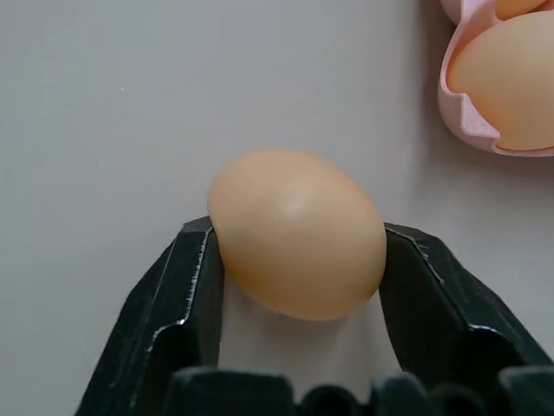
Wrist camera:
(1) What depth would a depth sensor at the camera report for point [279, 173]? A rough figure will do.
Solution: 0.08 metres
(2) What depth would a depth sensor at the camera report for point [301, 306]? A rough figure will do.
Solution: 0.08 metres
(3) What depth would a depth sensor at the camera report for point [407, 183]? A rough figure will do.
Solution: 0.11 metres
